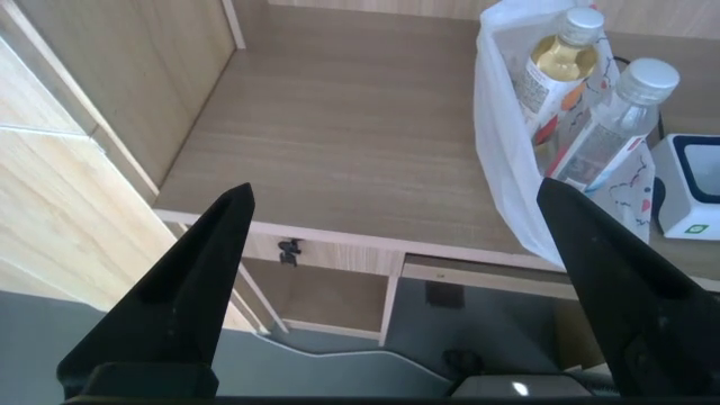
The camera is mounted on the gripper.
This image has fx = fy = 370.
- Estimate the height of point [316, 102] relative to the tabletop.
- About 0 mm.
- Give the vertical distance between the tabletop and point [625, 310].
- About 294 mm.
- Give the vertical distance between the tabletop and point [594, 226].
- About 295 mm.
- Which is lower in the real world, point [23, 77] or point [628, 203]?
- Point [628, 203].
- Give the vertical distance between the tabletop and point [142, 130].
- About 66 mm.
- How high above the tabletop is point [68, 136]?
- About 105 mm.
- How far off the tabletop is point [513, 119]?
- About 103 mm.
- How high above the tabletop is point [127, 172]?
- About 43 mm.
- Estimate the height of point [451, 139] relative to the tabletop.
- About 0 mm.
